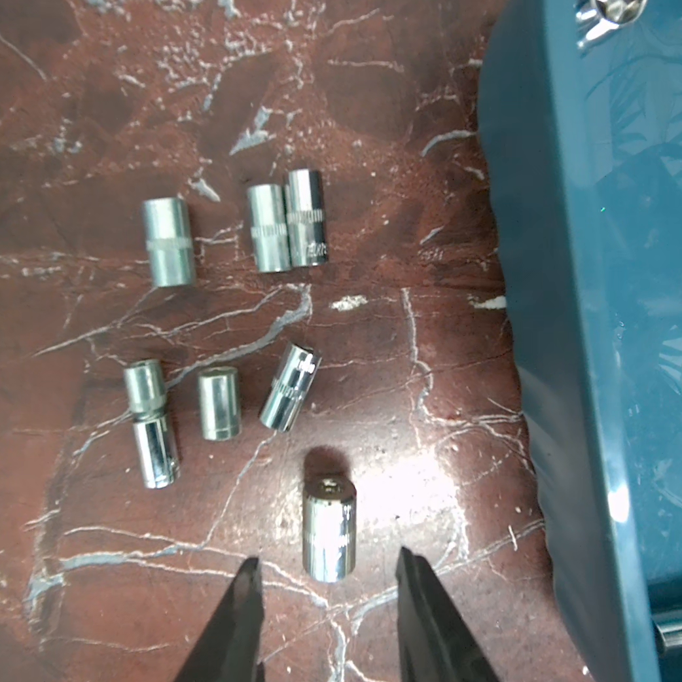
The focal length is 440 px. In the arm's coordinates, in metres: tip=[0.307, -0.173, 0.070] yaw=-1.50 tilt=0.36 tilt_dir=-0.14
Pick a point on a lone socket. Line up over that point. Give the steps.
Lone socket: at (327, 520)
Spot straight below the gripper: (320, 469)
Offset right in the picture ~ 0.001 m
Offset up in the picture ~ -0.010 m
Picture right, in the arm's axes = (cos(yaw), sin(yaw)) = (cos(-1.50), sin(-1.50)) = (0.071, -0.997)
Picture up, in the arm's axes = (-sin(yaw), cos(yaw)) = (0.997, 0.071)
Move = offset right * picture right + offset up * picture up = 0.001 * (0.071, -0.997) + (-0.010) * (0.997, 0.071) = (-0.010, -0.002) m
New position = tip + move = (0.307, -0.173) + (-0.010, -0.002) = (0.297, -0.175) m
Distance to move = sqrt((-0.010)**2 + (-0.002)**2) = 0.010 m
Lined up to begin with (within 0.02 m)? 0.010 < 0.02, so yes
